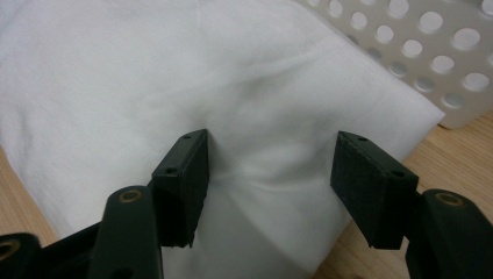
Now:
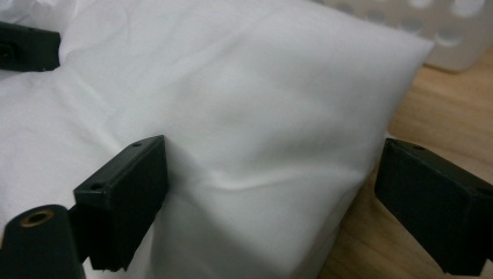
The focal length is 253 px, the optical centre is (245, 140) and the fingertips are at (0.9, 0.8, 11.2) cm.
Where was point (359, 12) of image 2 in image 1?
[386, 60]
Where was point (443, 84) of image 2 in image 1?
[436, 135]
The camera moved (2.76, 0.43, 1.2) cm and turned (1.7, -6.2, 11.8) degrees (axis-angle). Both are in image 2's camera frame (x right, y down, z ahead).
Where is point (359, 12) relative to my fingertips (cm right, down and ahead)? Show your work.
Match in image 1: (386, 60)
Lens distortion: small
Corrected for the turn = (386, 60) rotated by (-1.7, 6.2, -11.8) degrees = (402, 32)
Parallax in x = 402 − 359 = 43 px
Pixels from centre = 402 − 245 = 157 px
Depth = (focal length × move right − pixels from centre × move ahead) / parallax = (253 × 2.76 − 157 × 1.2) / 43 = (698.28 − 188.4) / 43 = 509.88 / 43 = 11.9 cm
Right of the camera = (x − centre x) × depth / focal length = (359 − 245) × 11.9 / 253 = 5.4 cm
Down from the camera = (y − centre y) × depth / focal length = (12 − 140) × 11.9 / 253 = -6.0 cm
From the fingertips = (right, down, depth) − fingertips = (5.4, -6.0, 11.9) − (0.9, 0.8, 11.2) = (4.5, -6.8, 0.7) cm
Between the fingers? no
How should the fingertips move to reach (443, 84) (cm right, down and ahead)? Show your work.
Match in image 1: (436, 135)
Lens distortion: small
Corrected for the turn = (436, 135) rotated by (-1.7, 6.2, -11.8) degrees = (477, 97)
Parallax in x = 477 − 443 = 34 px
Pixels from centre = 477 − 245 = 232 px
Depth = (focal length × move right − pixels from centre × move ahead) / parallax = (253 × 2.76 − 232 × 1.2) / 34 = (698.28 − 278.4) / 34 = 419.88 / 34 = 12.3 cm
Right of the camera = (x − centre x) × depth / focal length = (443 − 245) × 12.3 / 253 = 9.6 cm
Down from the camera = (y − centre y) × depth / focal length = (84 − 140) × 12.3 / 253 = -2.7 cm
From the fingertips = (right, down, depth) − fingertips = (9.6, -2.7, 12.3) − (0.9, 0.8, 11.2) = (8.7, -3.5, 1.1) cm
Between the fingers? no
